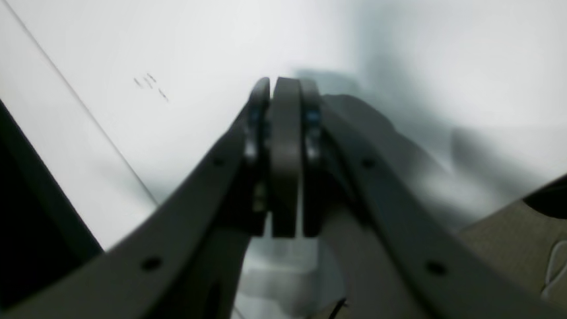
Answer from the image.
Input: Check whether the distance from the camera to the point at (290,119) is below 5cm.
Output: no
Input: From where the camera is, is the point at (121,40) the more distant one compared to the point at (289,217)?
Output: yes
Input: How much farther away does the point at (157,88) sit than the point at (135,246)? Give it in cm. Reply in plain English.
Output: 9.4cm farther.
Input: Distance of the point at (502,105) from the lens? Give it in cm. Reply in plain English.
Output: Looks like 12.5cm.
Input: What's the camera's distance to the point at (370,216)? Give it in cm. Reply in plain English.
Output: Depth: 6.9cm.
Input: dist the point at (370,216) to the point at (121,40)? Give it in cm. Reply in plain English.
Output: Somewhere around 13.8cm.
